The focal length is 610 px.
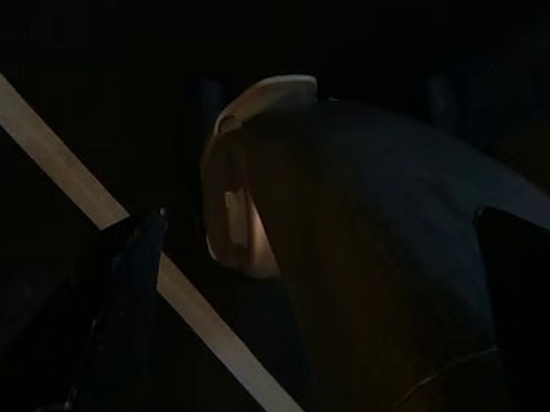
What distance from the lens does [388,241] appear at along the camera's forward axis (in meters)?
0.140

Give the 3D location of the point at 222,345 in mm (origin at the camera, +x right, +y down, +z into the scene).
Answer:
(-60, 160, 722)

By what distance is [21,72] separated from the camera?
1.974ft

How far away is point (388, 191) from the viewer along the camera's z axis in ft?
0.512

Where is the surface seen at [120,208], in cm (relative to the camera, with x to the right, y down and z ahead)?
(-16.4, 0.2, 65.7)

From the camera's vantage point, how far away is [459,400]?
0.106m

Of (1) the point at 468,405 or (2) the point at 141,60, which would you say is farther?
(2) the point at 141,60

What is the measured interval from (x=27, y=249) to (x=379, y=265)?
0.581 metres

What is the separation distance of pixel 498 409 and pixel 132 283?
0.063 metres

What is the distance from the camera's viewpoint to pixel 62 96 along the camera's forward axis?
609mm

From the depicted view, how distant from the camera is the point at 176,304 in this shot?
70.0 centimetres

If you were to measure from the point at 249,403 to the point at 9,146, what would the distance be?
0.403m

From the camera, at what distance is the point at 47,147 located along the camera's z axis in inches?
24.88

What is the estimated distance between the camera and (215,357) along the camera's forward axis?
0.726 meters

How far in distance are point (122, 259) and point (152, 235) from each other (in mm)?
16

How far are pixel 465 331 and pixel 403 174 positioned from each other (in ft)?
0.185

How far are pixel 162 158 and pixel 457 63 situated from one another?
0.352m

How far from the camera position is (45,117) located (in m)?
0.613

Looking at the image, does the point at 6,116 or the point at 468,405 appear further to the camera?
the point at 6,116

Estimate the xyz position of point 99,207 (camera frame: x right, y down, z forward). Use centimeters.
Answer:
(-18.6, 0.1, 65.4)

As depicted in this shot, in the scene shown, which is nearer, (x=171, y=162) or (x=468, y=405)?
(x=468, y=405)
